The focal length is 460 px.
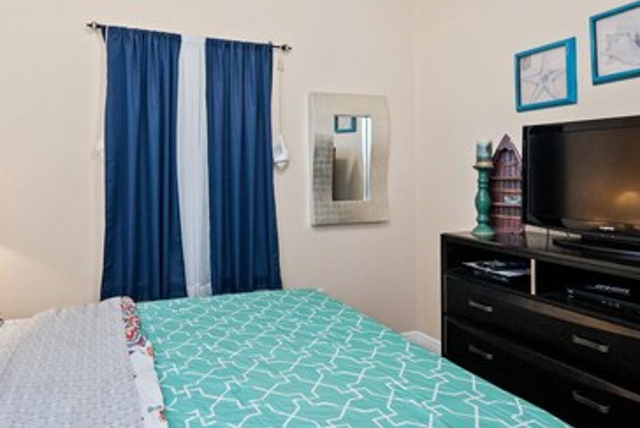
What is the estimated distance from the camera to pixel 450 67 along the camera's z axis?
3180 millimetres

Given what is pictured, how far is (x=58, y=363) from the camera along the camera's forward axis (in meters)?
1.46

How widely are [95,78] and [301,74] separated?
1.31 metres

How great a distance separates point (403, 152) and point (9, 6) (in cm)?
268

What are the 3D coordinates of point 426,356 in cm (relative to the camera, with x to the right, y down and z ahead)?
(34, 46, 170)

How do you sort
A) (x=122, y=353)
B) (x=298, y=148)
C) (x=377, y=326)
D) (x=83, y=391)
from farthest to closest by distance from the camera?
(x=298, y=148)
(x=377, y=326)
(x=122, y=353)
(x=83, y=391)

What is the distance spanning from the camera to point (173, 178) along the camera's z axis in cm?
258

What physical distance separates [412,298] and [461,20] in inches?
77.3

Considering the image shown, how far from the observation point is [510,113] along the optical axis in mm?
2830

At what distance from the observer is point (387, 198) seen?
3.40 meters

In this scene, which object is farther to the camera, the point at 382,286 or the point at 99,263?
the point at 382,286

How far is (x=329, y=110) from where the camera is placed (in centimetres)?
309

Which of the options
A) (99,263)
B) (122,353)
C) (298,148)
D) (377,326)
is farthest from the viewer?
(298,148)

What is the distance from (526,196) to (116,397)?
2066 millimetres

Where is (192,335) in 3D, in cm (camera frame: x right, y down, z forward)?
(-50, 46, 179)

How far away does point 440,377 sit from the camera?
1.54m

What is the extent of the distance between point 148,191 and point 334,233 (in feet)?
4.29

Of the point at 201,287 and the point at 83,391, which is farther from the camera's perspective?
the point at 201,287

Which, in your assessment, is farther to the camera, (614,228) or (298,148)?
(298,148)

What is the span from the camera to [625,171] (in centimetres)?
210

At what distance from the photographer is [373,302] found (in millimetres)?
3432

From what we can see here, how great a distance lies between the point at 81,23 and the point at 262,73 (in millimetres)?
1102

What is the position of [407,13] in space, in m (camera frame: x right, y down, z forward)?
(0.63, -1.51, 3.40)
